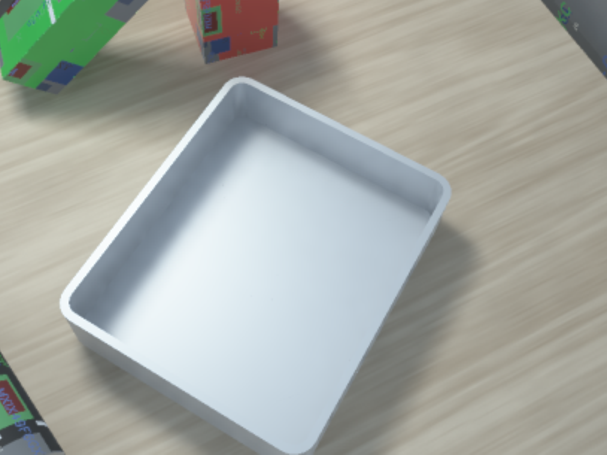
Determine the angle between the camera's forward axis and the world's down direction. approx. 26 deg
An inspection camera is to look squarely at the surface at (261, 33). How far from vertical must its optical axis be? approx. 90 deg
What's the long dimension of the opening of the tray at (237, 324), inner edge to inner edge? approx. 185 mm
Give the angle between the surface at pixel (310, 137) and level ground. approx. 90 deg
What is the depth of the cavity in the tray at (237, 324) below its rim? approx. 40 mm
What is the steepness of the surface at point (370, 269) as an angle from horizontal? approx. 0 deg
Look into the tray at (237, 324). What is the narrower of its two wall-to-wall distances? approx. 154 mm
